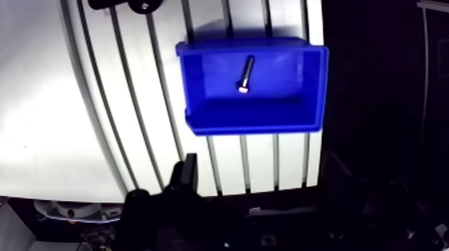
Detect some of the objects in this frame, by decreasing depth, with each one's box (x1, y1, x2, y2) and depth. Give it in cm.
blue plastic bin: [176, 37, 329, 136], 33.4 cm
metal bolt: [238, 55, 255, 93], 32.9 cm

